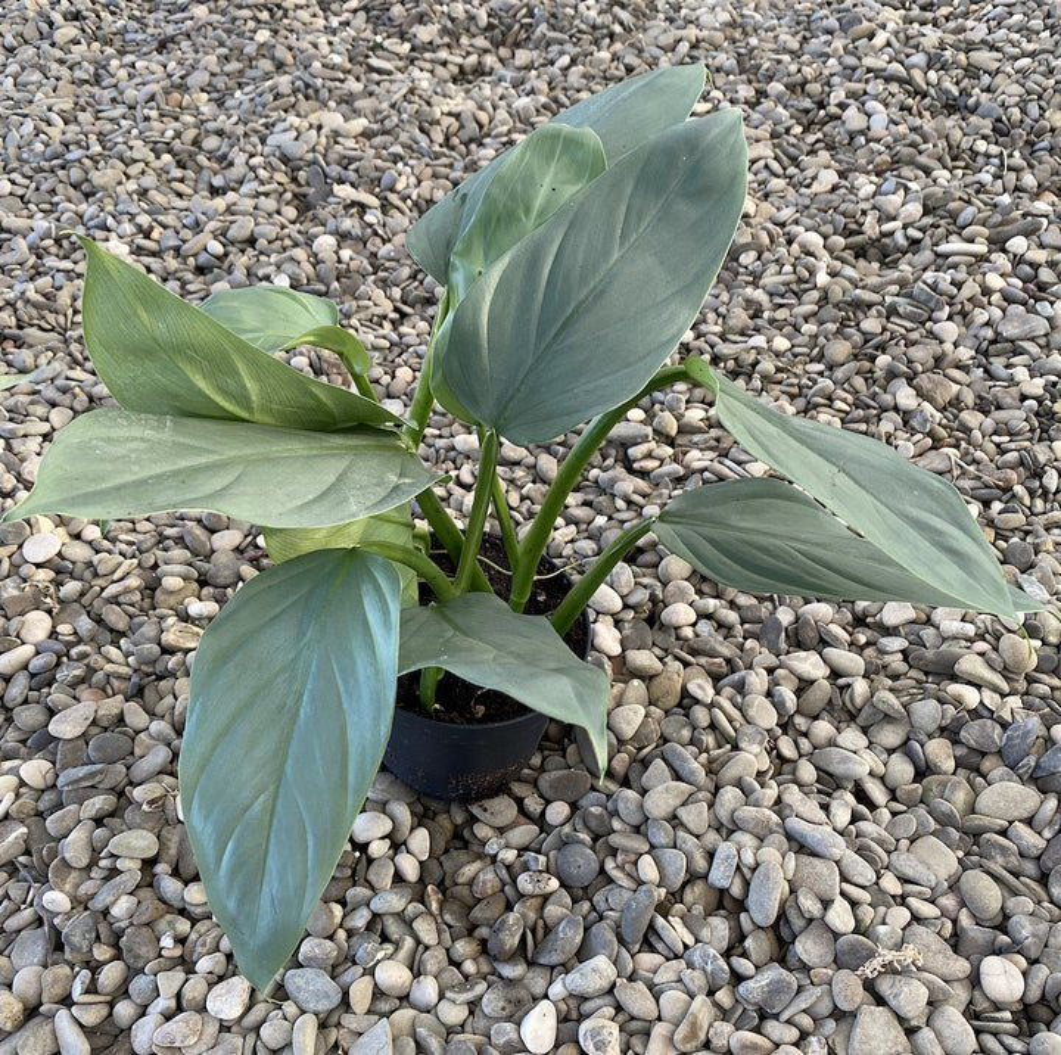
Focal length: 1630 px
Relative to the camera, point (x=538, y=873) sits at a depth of 1042mm.
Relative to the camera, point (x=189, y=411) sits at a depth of 850mm.
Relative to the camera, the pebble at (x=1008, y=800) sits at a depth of 1083mm.
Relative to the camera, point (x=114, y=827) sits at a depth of 1061mm.
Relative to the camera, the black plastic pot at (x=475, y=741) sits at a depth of 1011mm.
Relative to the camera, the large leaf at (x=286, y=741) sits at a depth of 843mm.
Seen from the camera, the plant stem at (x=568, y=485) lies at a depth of 977mm.
